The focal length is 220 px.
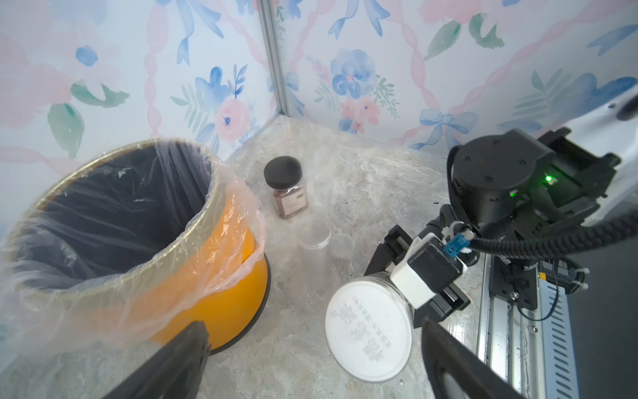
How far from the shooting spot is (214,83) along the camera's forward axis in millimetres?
616

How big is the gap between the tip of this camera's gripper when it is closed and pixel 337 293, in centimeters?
8.1

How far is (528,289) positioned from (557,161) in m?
0.320

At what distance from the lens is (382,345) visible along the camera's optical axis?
0.154 m

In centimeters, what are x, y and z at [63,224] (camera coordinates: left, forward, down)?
(31.8, 28.2, 2.5)

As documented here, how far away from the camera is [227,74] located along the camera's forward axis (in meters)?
0.643

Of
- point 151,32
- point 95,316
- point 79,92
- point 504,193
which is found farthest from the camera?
point 151,32

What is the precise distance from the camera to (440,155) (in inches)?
28.20

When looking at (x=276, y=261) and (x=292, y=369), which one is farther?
(x=276, y=261)

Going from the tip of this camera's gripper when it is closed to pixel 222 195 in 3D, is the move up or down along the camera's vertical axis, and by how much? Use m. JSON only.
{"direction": "up", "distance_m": 0.059}

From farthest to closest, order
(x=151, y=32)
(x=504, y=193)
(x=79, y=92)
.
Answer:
(x=151, y=32)
(x=79, y=92)
(x=504, y=193)

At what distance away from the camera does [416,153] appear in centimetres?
66.7

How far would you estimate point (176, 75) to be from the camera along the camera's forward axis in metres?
0.527

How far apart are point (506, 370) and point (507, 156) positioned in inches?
14.20

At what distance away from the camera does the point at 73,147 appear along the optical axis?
410 mm

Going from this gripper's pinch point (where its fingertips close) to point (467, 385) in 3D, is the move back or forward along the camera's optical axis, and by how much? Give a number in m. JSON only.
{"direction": "back", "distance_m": 0.028}

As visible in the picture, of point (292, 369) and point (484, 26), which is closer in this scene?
point (292, 369)

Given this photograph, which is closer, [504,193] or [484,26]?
[504,193]

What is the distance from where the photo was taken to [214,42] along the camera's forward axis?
1.906ft

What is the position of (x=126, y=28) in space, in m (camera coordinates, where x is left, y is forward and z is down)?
(0.361, 0.427, -0.314)

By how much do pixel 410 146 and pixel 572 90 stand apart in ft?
1.169

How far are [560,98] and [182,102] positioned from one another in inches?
34.80

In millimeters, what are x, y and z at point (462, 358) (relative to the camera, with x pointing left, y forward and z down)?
(-47, 71, 46)

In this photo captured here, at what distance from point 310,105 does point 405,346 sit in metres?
0.800

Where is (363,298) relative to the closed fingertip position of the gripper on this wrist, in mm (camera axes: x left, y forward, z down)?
(-36, 69, 16)

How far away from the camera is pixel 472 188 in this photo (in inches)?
7.17

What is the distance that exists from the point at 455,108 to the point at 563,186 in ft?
1.592
